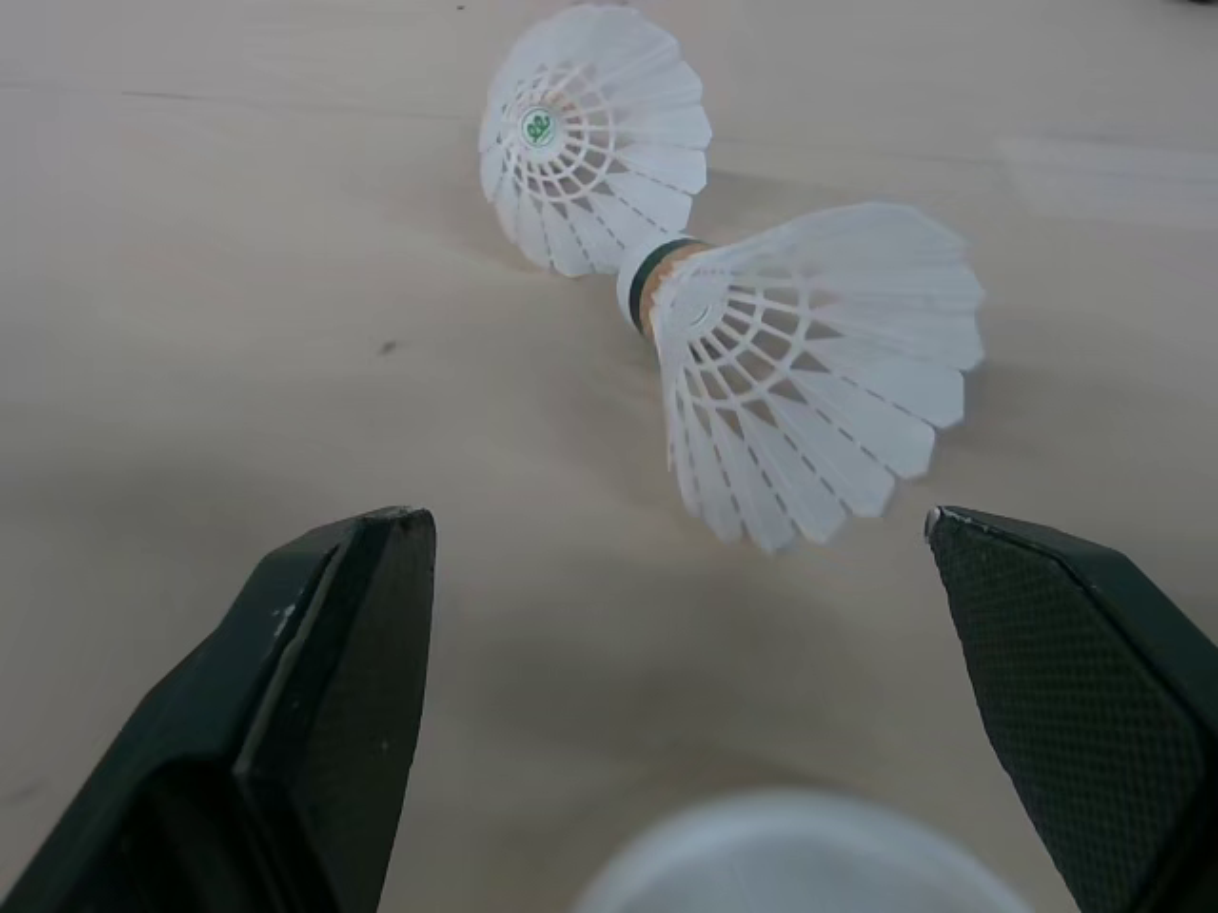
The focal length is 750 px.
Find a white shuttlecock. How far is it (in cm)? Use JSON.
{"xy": [594, 141], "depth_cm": 18.5}
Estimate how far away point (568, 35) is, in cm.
18.5
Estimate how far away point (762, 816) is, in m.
0.095
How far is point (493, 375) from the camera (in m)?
0.161
